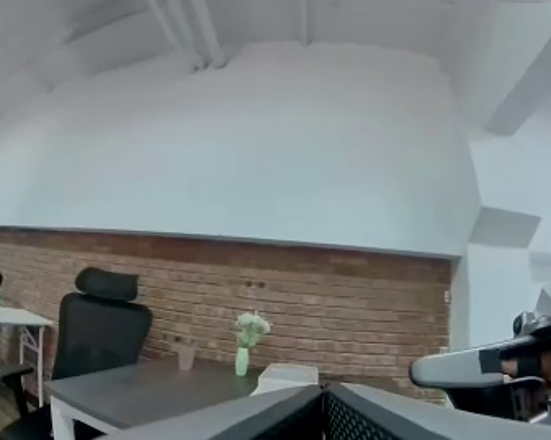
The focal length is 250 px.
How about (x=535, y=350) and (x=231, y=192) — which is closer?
(x=535, y=350)

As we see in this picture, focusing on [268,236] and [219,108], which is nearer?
[268,236]

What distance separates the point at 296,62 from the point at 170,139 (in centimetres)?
108.2

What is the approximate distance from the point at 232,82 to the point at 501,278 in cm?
219.1

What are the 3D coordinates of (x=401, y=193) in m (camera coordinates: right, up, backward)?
(0.686, 0.162, -1.257)

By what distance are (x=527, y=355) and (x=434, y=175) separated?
1.416 m

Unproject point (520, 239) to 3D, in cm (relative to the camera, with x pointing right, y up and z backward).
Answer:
(131.1, -5.9, -93.7)

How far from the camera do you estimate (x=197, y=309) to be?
139.6cm

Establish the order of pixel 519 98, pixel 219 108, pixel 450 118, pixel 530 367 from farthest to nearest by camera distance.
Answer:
pixel 219 108 > pixel 450 118 > pixel 519 98 > pixel 530 367

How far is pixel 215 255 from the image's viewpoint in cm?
149.1

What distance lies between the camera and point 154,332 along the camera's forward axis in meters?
1.400

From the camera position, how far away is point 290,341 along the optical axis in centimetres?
123.1

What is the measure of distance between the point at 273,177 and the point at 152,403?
3.935 feet

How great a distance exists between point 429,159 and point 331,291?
3.261 feet

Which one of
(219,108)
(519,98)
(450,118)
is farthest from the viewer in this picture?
(219,108)

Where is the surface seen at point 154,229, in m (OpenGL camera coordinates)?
(-0.733, -0.046, -1.481)

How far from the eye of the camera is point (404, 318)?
1147 millimetres

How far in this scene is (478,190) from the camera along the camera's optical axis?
973 mm

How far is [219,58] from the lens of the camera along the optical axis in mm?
1881

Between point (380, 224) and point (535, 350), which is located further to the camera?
point (380, 224)

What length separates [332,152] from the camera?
1430mm

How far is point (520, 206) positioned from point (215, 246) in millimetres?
1726

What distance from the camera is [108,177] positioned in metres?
1.738
